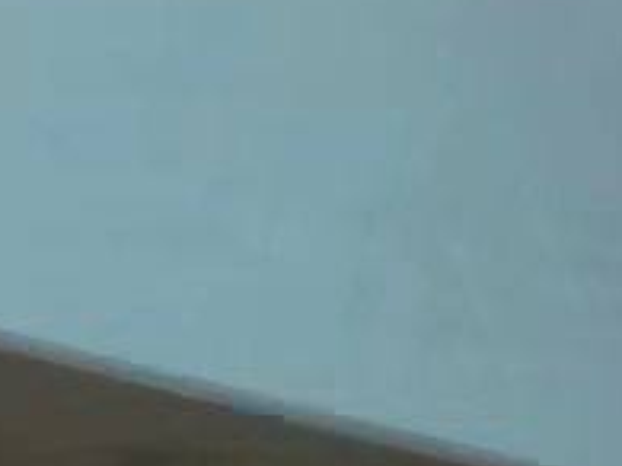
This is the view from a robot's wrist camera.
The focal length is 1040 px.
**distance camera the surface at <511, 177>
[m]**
0.629 m

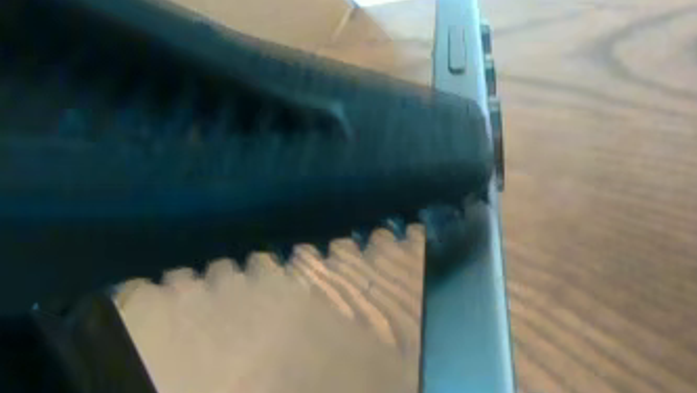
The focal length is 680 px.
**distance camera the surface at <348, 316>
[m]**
0.494 m

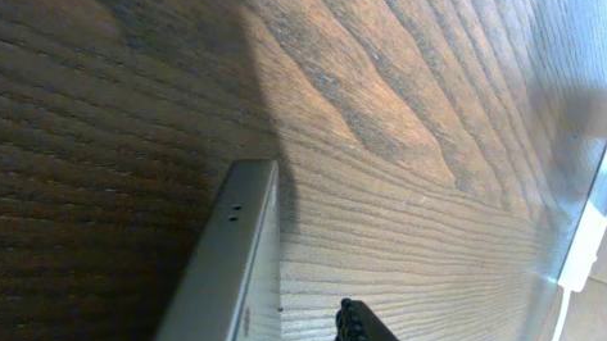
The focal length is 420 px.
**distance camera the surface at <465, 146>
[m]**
0.190 m

